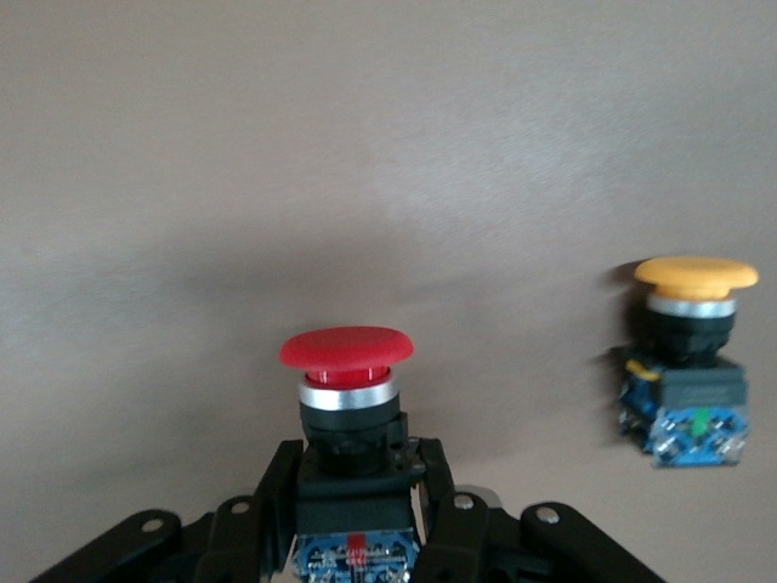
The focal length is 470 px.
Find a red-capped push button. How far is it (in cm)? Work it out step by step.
Position in the image: (349, 357)
Edges: (279, 358), (407, 358)
Span in the image = 407 - 279 = 128 px
Real span ≈ 3.7 cm
Distance = focal length * real span / span in the image = 470 * 3.7 / 128 = 13.6 cm
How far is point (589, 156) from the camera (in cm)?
18.8
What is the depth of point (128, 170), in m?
0.184
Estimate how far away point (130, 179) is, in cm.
18.5
